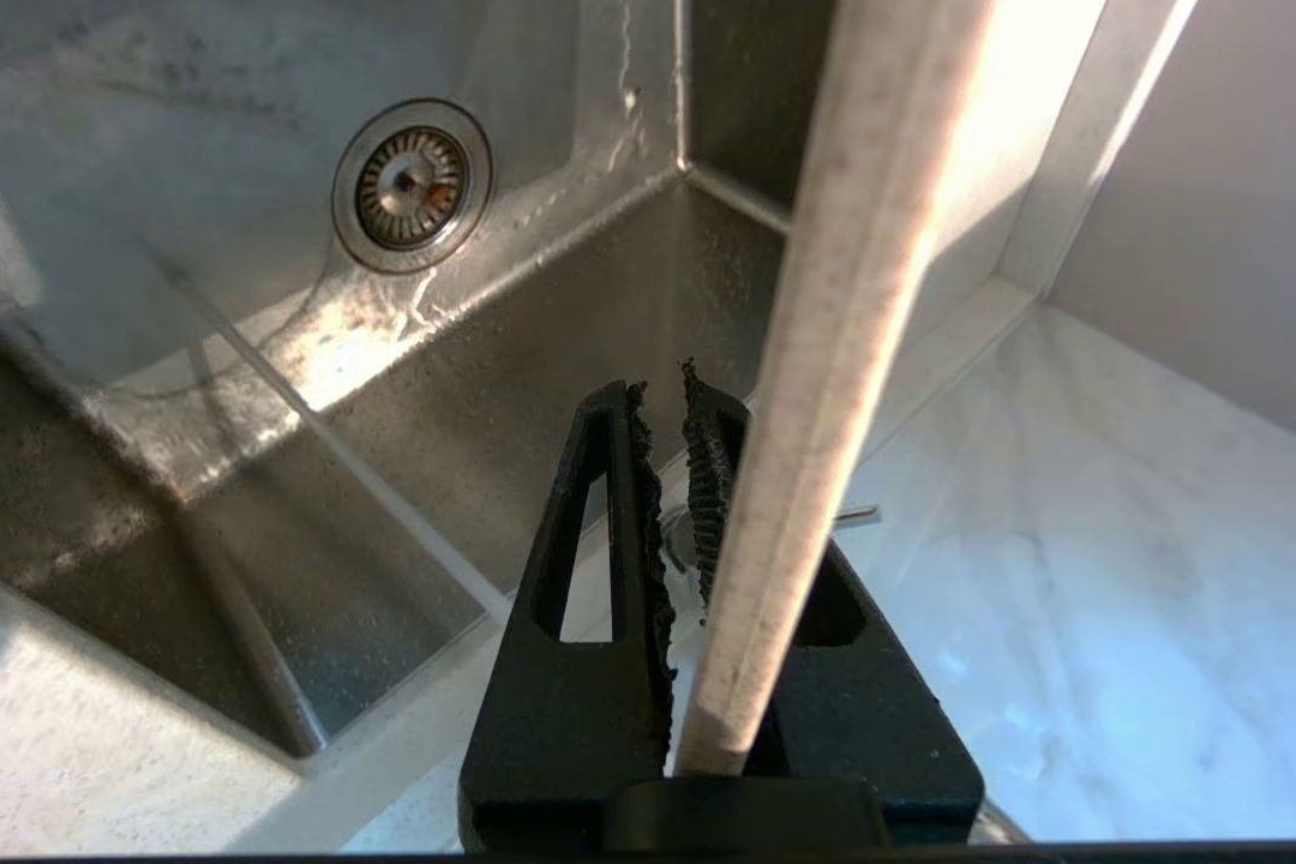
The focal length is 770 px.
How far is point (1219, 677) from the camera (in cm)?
48.7
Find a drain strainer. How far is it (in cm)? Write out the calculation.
Pixel: (415, 169)
Edge pixels: (411, 102), (411, 270)
Apparent span = 270 − 102 = 168 px
Real span ≈ 11.1 cm
Depth = focal length × real span ÷ apparent span = 770 × 11.1 ÷ 168 = 50.9 cm
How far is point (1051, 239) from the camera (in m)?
0.638
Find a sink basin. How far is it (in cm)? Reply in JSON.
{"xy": [85, 148], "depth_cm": 36.7}
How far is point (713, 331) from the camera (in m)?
0.560
